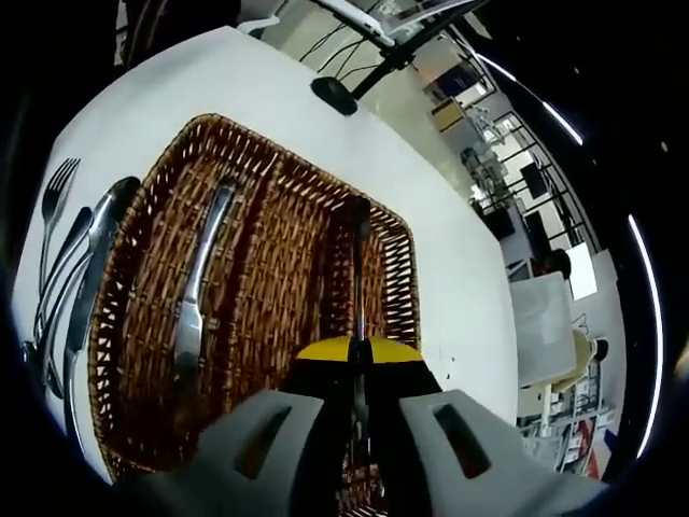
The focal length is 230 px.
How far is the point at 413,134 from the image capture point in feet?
10.24

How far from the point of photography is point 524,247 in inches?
118.30

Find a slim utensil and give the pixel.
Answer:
(357, 285)

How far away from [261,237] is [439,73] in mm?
6283

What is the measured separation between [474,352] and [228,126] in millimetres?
517

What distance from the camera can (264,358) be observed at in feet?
0.48

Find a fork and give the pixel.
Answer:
(52, 214)

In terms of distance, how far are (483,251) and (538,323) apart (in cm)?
42.7

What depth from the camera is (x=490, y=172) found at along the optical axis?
173.59 inches

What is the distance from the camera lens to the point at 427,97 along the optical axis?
484.3cm

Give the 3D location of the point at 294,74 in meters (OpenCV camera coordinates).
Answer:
(-0.112, -0.305, 0.326)

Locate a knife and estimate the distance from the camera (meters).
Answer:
[197, 285], 0.134 meters

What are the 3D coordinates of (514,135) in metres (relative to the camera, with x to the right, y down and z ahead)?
(3.844, -2.569, 4.113)

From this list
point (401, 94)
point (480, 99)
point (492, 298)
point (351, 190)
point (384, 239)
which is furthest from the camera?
point (480, 99)

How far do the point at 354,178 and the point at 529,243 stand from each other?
12.835ft

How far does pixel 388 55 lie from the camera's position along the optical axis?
45.6 centimetres

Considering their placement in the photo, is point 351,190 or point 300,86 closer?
point 351,190

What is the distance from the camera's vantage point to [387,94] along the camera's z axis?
3.20 m

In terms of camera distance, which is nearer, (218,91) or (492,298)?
(218,91)

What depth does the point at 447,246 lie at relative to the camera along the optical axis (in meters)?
0.44
